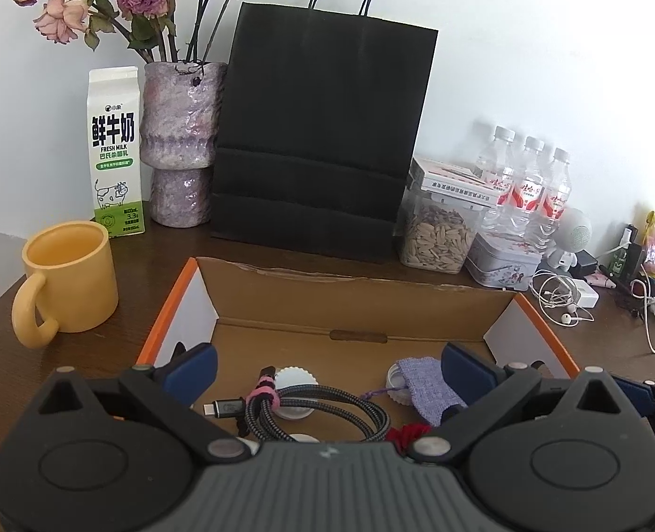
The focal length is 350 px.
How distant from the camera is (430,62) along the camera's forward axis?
1.179 feet

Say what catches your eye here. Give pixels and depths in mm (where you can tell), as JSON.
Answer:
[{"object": "coiled braided cable", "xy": [313, 409]}, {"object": "tin", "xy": [507, 261], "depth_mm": 467}, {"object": "open cardboard box", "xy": [350, 307], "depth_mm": 330}, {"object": "yellow mug", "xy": [72, 277], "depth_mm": 247}, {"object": "seed jar", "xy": [441, 236], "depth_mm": 471}, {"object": "lilac woven pouch", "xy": [427, 388], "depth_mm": 266}]

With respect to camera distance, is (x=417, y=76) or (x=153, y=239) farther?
(x=153, y=239)

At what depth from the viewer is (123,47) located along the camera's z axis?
17.21 inches

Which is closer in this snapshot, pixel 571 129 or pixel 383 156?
pixel 383 156

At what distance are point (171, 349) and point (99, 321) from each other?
0.134 metres

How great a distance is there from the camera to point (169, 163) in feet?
1.388

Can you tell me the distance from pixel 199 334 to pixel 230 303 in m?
0.052

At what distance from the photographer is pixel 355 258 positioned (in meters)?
0.494

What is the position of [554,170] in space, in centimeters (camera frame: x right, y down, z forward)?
(39.1, -16.3, 50.0)

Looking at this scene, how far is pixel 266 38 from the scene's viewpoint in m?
0.366

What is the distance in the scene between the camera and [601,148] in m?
0.497

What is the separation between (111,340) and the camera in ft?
0.918

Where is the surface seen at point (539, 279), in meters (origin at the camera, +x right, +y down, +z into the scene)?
(0.360, 0.025, 0.519)

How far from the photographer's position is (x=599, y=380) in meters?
0.073

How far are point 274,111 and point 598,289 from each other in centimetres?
68.1

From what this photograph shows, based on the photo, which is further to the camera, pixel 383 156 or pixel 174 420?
pixel 383 156

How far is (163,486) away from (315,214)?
1.431ft
